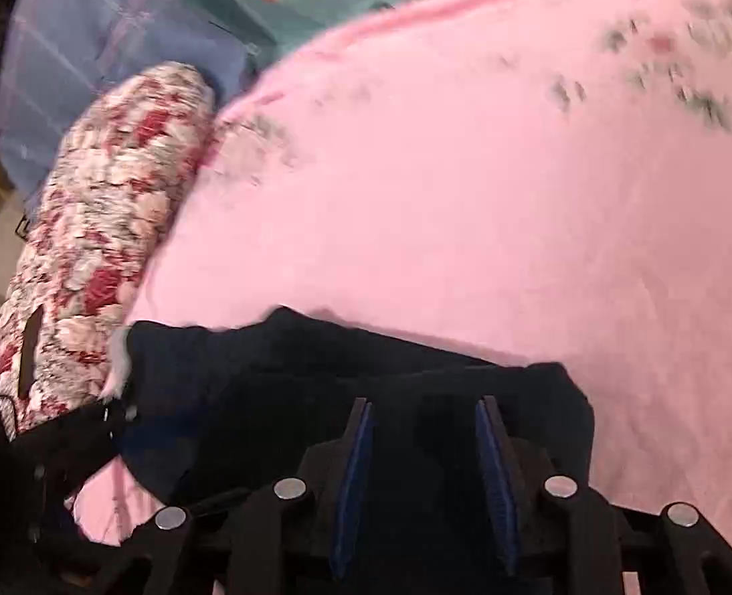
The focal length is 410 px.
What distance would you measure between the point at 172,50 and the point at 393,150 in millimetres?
602

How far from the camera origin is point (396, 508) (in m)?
0.141

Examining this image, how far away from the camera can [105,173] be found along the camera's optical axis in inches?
22.45

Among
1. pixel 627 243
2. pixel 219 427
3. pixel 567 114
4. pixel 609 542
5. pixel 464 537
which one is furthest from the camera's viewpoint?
pixel 567 114

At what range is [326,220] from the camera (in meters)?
0.342

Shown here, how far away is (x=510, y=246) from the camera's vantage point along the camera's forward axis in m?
0.221

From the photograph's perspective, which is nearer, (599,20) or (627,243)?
(627,243)

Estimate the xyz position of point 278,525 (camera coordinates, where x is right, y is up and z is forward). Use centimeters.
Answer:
(-1.8, -4.3, 6.9)

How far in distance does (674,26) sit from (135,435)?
19.38 inches

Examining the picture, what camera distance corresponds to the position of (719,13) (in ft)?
0.630

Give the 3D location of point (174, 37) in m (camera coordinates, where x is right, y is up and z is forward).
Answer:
(-0.379, 0.480, 0.597)

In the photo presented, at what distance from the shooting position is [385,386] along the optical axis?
176 millimetres

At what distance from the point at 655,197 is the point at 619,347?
0.092 meters

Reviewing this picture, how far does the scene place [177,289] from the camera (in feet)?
1.536

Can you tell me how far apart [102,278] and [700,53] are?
745mm

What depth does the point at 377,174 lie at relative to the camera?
332 millimetres

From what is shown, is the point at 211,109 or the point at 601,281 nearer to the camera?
the point at 601,281

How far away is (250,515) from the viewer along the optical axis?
0.234ft

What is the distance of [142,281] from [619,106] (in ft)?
2.089

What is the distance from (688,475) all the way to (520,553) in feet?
0.352

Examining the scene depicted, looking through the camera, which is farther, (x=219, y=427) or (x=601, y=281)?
(x=219, y=427)

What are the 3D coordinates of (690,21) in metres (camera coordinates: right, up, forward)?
(0.265, 0.246, 0.209)

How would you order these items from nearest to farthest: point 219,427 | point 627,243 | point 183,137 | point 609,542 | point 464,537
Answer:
point 609,542 < point 464,537 < point 627,243 < point 219,427 < point 183,137
